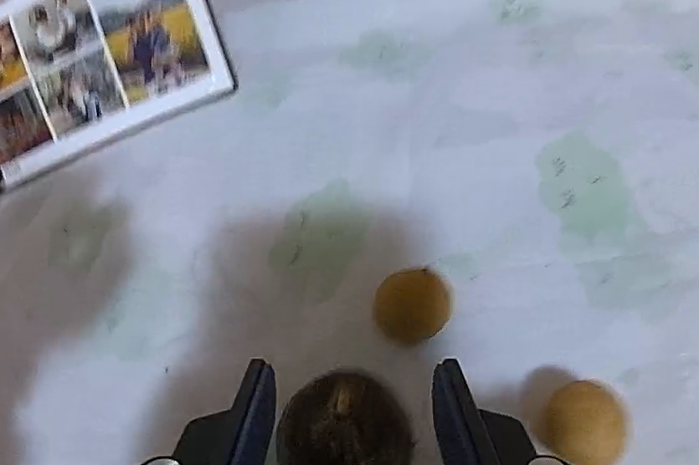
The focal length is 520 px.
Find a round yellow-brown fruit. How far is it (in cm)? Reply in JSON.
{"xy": [413, 304], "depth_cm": 17.3}
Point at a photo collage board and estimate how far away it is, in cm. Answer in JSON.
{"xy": [110, 43], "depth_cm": 32.7}
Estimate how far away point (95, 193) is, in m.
0.309
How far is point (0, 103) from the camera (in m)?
0.322
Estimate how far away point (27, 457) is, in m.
0.175
